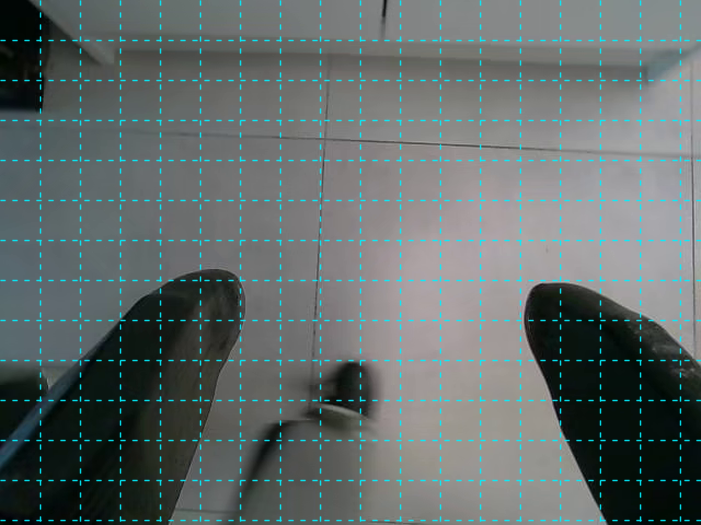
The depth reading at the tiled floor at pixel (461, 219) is 66 centimeters.
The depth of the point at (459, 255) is 65 centimeters.
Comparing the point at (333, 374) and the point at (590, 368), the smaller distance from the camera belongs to the point at (590, 368).
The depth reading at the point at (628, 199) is 67 centimeters.
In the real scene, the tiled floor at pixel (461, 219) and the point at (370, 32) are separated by 30 centimeters, point to point.
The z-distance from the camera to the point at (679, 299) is 66 centimeters.
